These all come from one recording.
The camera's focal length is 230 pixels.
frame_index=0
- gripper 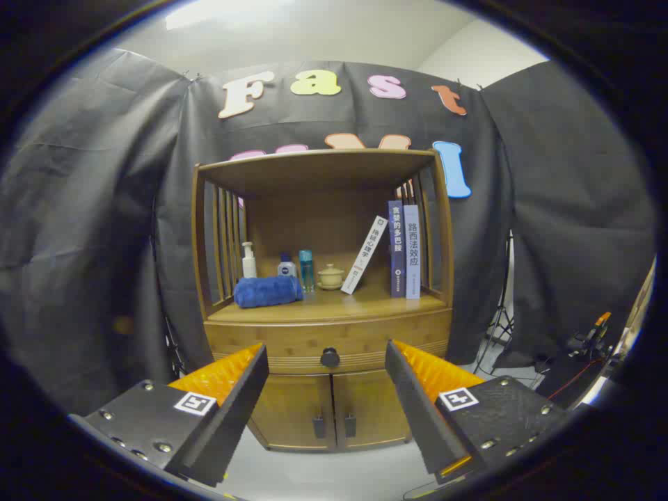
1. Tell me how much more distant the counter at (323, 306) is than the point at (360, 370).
Around 9.0cm, I think.
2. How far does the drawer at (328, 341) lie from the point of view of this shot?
Roughly 42.6cm.
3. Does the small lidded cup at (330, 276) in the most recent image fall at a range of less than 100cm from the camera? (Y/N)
Y
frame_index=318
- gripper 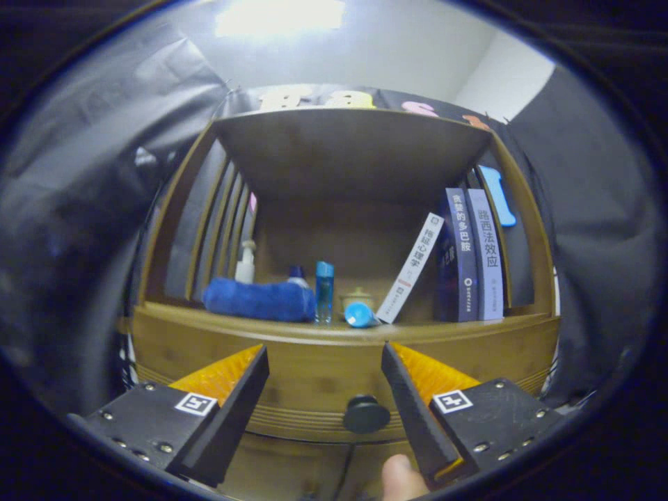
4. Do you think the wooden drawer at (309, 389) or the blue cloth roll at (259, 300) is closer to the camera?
I'd say the wooden drawer.
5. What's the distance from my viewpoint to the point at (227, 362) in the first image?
Maybe 10.4cm.
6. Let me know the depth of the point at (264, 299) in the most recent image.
I'd estimate 30.6cm.
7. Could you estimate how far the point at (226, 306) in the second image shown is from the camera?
Its depth is about 27.9cm.
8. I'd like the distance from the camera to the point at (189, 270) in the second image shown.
It's about 31.7cm away.
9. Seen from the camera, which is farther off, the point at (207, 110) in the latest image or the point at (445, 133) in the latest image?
The point at (207, 110) in the latest image is further away.
